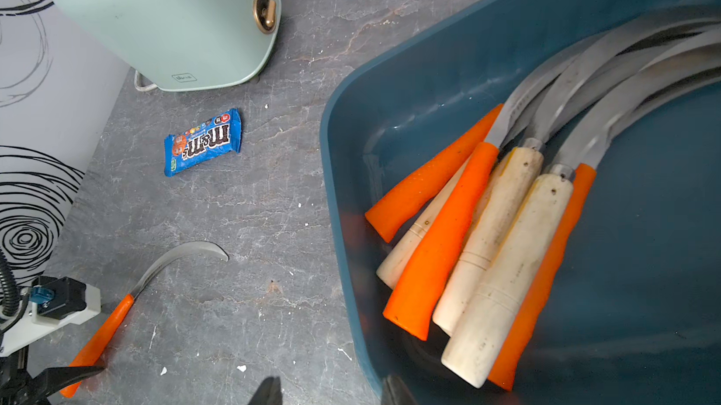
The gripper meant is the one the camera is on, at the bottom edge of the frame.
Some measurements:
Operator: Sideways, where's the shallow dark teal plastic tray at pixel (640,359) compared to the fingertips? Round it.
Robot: 7 in right
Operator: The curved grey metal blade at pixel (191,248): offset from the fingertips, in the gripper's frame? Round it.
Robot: 7 in left, 4 in down and 10 in forward
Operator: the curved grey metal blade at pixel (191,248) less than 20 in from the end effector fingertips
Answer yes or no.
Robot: yes
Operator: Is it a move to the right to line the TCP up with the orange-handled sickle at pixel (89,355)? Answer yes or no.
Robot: no
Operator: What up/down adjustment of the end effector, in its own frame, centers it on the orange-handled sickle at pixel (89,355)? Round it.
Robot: 9 in down
